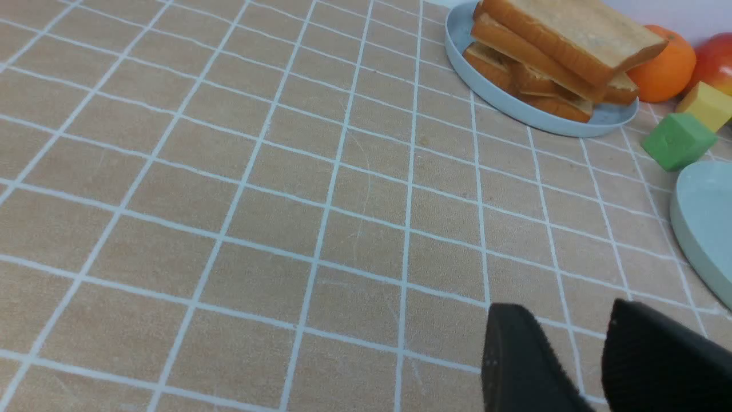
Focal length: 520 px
What depth would a depth sensor at the camera report for pixel (450,22) in m? A rough figure will do. Reply in plain English. -> From the lens, pixel (450,22) is about 0.45 m away.
What depth would a depth sensor at the camera report for pixel (635,23) in m? A rough figure will do. Reply in plain English. -> From the lens, pixel (635,23) is about 0.40 m away.
What depth would a depth sensor at the camera report for pixel (533,349) in m? A rough figure will do. Reply in plain English. -> From the lens, pixel (533,349) is about 0.09 m away.
What depth would a depth sensor at the camera report for pixel (331,229) in m? A rough figure will do. Reply in plain English. -> From the lens, pixel (331,229) is about 0.26 m away.
What depth would a depth sensor at the camera report for pixel (613,138) in m? A rough figure will do. Reply in plain English. -> From the lens, pixel (613,138) is about 0.43 m away.
What depth would a depth sensor at the camera report for pixel (531,269) in m? A rough figure will do. Reply in plain English. -> From the lens, pixel (531,269) is about 0.29 m away.
From this vantage point, how far off is pixel (533,57) in m? A rough figure will do. Reply in plain English. -> Seen from the camera, pixel (533,57) lies at a depth of 0.38 m.
Straight-line distance, pixel (635,23) to pixel (613,138) in m? A rough figure will do. Reply in plain English. -> A string stretched from pixel (635,23) to pixel (613,138) would measure 0.09 m.
